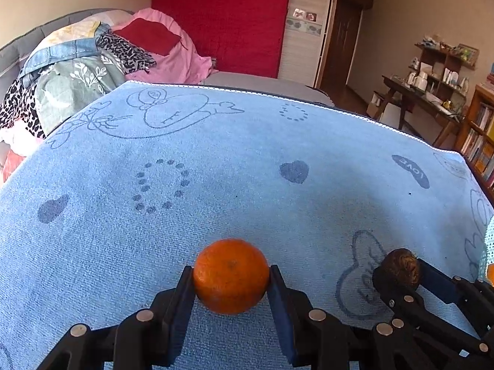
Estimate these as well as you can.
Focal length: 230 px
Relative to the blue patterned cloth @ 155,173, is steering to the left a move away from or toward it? Toward.
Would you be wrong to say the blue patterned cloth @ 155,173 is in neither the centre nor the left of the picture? Yes.
